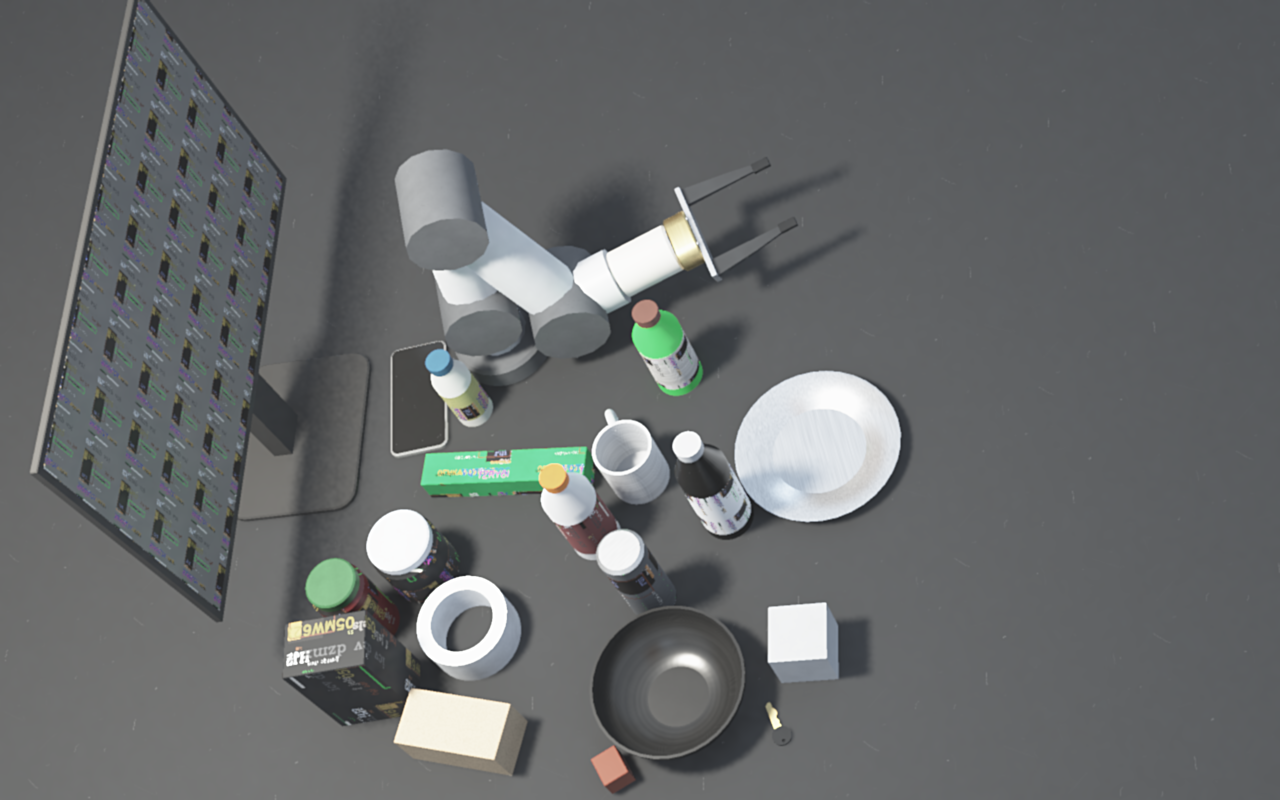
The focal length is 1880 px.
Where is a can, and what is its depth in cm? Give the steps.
Position in the image: (635, 571)
Opposite edges: (615, 587), (655, 559)
Size in pixels = √((655 − 615)² + (587 − 559)²) = 49 px
True size ≈ 5.2 cm
Distance from the camera = focal length × true size ÷ size in pixels = 1880 × 5.2 ÷ 49 = 199.5 cm
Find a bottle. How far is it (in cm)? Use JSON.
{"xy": [665, 349], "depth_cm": 213.6}
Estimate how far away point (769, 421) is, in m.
2.157
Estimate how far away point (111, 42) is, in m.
2.811
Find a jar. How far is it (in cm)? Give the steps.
Position in the image: (412, 554)
Opposite edges: (380, 520), (439, 586)
Size in pixels = √((439 − 380)² + (586 − 520)²) = 89 px
True size ≈ 10.0 cm
Distance from the camera = focal length × true size ÷ size in pixels = 1880 × 10.0 ÷ 89 = 211.2 cm
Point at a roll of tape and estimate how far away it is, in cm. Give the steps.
Position in the image: (449, 609)
Opposite edges: (433, 592), (505, 664)
Size in pixels = √((505 − 433)² + (664 − 592)²) = 102 px
True size ≈ 11.7 cm
Distance from the camera = focal length × true size ÷ size in pixels = 1880 × 11.7 ÷ 102 = 215.6 cm
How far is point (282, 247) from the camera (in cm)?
251.5
